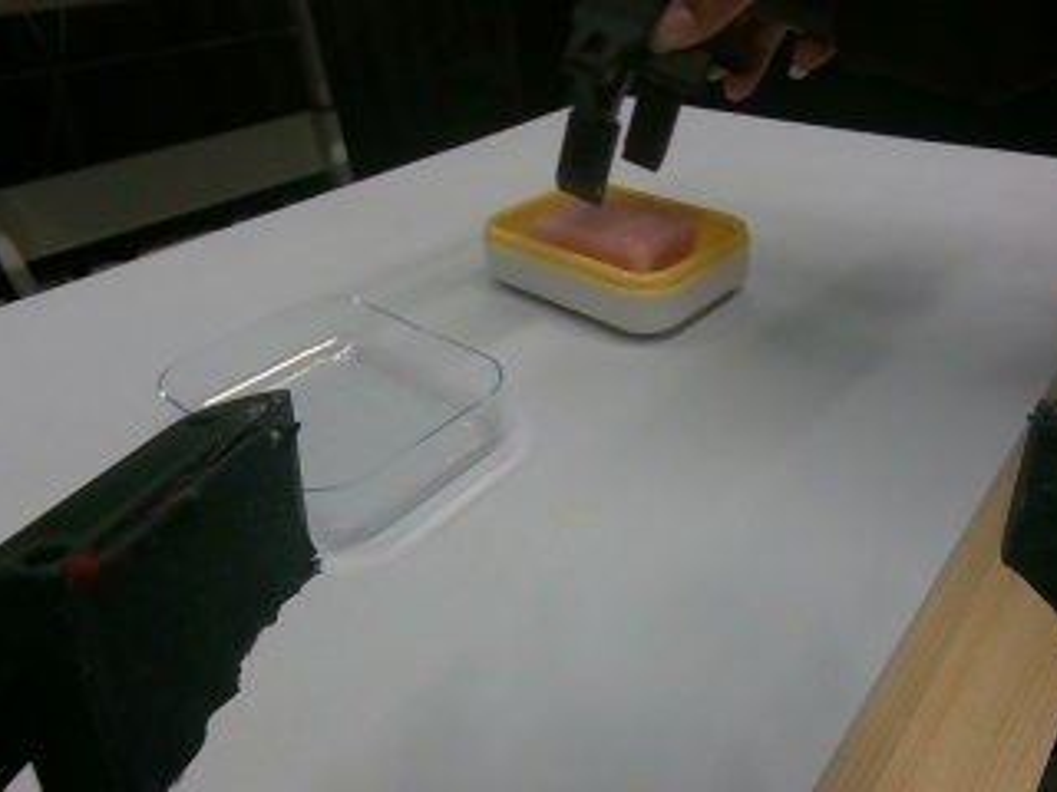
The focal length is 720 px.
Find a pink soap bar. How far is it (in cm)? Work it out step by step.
Position in the image: (629, 235)
Opposite edges: (537, 218), (693, 249)
Size in the image = √((693 - 537)² + (249 - 218)²) = 159 px
Real size ≈ 8.4 cm
Depth = focal length · real size / size in the image = 720 · 8.4 / 159 = 38.0 cm
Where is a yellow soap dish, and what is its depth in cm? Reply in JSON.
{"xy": [642, 305], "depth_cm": 33.6}
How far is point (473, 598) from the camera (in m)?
0.23
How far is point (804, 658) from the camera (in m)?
0.21
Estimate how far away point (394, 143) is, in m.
2.31
